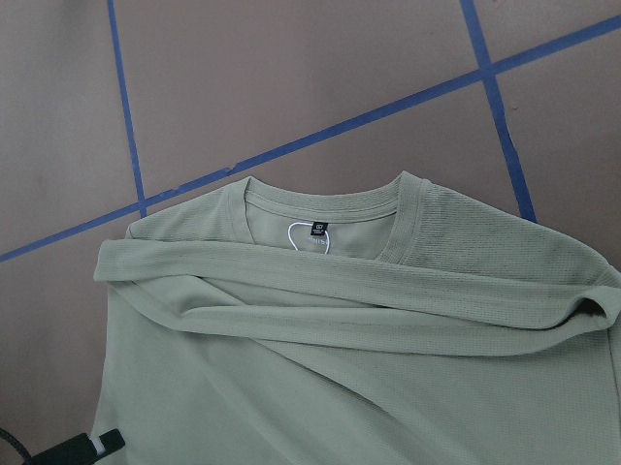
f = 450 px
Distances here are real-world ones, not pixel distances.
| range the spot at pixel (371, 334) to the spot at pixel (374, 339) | 0.2 inches. |
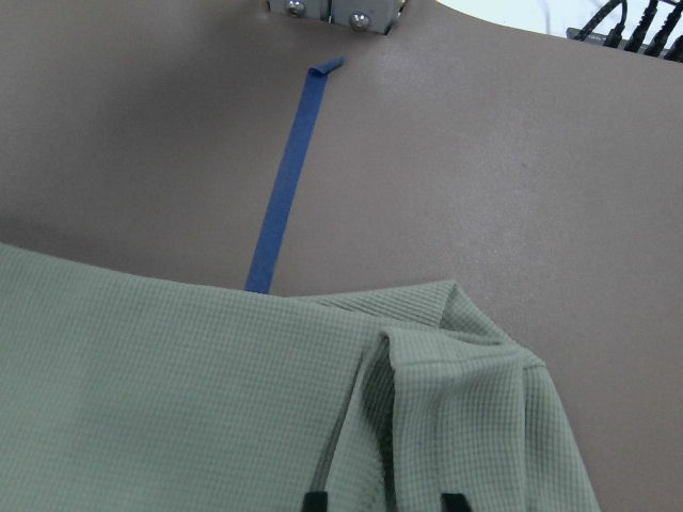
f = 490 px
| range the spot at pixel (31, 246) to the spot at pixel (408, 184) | 6.4 inches. |
